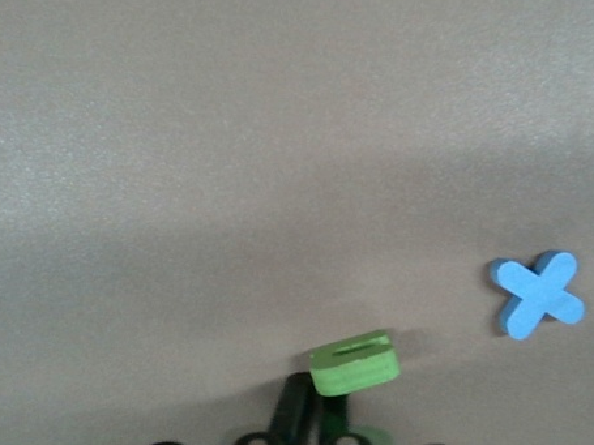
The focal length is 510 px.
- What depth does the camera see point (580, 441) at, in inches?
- 5.9 in
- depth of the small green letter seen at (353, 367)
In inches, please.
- 5.3 in
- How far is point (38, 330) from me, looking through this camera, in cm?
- 15.6 cm
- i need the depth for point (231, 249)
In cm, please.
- 15.1 cm
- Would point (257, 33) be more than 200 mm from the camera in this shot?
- no
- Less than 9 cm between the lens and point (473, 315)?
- no
